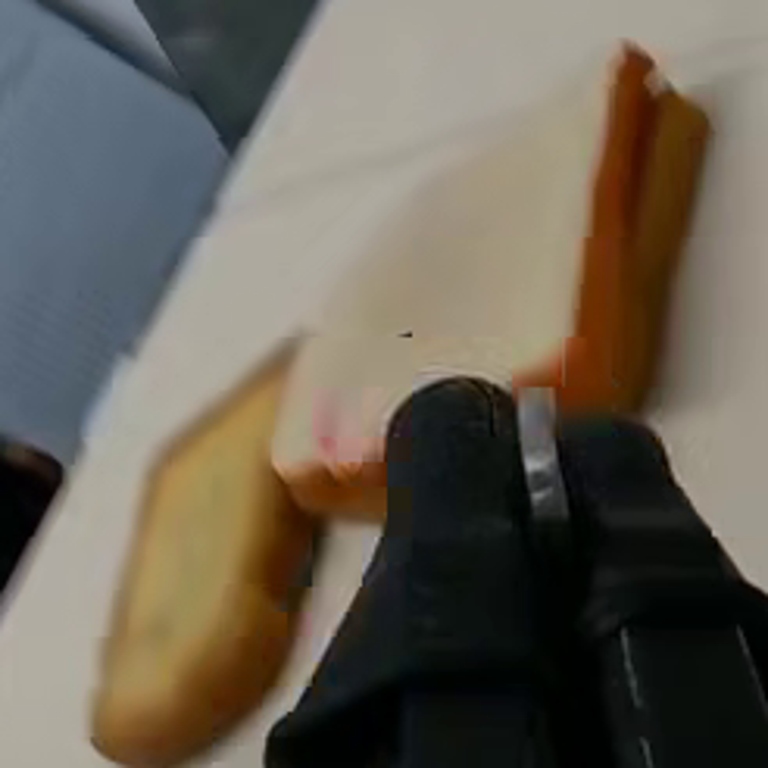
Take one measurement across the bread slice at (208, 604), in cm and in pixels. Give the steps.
True span ~ 13.9 cm
Edge pixels: (166, 767), (272, 359)
Span in pixels = sqrt((272 - 166)**2 + (767 - 359)**2) = 422 px
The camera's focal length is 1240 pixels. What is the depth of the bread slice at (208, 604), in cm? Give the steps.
Depth = focal length * true span / span in pixels = 1240 * 13.9 / 422 = 40.8 cm
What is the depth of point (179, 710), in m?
0.364
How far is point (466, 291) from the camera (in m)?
0.313
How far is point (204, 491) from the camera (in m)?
0.420
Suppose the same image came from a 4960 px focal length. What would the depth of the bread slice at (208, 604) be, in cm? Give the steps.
Depth = focal length * true span / span in pixels = 4960 * 13.9 / 422 = 163.4 cm
